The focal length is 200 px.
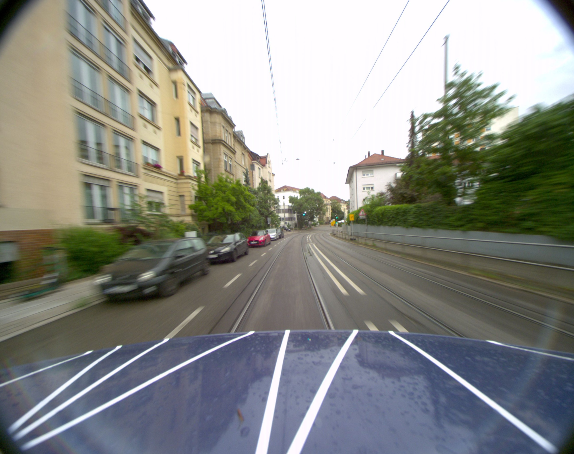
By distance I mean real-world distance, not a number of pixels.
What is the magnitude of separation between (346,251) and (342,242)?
6.24 metres

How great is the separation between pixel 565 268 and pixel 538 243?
907mm

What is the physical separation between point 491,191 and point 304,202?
6560 centimetres

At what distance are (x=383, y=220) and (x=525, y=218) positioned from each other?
11035 millimetres

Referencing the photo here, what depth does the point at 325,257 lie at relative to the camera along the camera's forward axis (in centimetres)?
1069

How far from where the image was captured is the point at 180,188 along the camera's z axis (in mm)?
18340

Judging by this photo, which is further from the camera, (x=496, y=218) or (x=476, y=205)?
(x=476, y=205)

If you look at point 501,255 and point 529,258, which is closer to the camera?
point 529,258

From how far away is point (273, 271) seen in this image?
773 centimetres

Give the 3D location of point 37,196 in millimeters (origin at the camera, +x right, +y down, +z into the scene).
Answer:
(-10588, -1376, 8508)

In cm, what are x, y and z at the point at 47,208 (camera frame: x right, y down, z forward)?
(-1055, -89, 884)

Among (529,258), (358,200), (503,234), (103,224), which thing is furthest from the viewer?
(358,200)

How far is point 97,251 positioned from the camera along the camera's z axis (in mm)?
7871

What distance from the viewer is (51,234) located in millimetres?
7365

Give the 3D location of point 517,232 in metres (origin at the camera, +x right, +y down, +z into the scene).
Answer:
(8.09, 0.10, 7.10)

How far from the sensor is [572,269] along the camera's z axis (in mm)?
5674

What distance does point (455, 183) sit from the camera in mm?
9880

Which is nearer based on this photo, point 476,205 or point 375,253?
point 476,205

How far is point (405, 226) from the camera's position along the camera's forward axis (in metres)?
14.1

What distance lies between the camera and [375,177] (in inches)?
1579

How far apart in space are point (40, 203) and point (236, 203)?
1273cm

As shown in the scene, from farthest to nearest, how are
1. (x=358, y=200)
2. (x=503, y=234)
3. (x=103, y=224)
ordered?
(x=358, y=200) → (x=103, y=224) → (x=503, y=234)

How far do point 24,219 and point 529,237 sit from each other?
1865 centimetres
